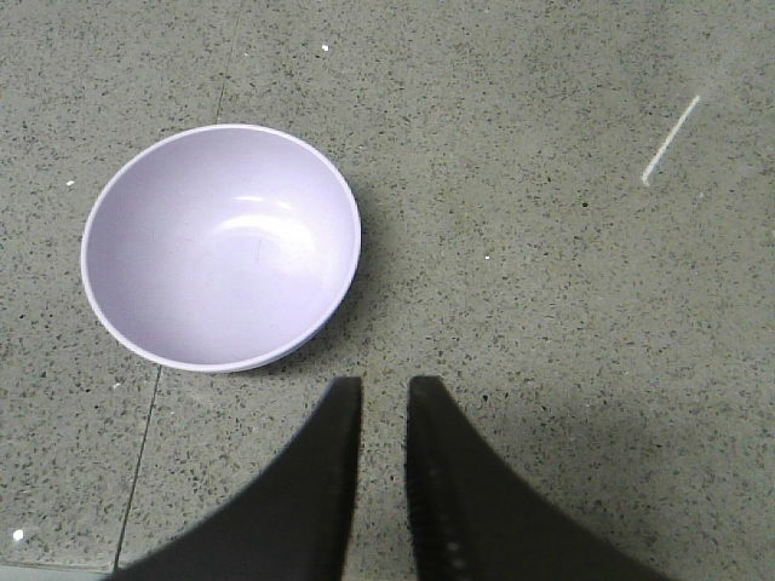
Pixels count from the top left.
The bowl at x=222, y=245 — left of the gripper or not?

Yes.

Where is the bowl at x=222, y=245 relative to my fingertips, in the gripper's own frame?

Left by 9.0cm / down by 3.7cm / forward by 22.2cm.

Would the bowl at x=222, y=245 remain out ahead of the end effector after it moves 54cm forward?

No.

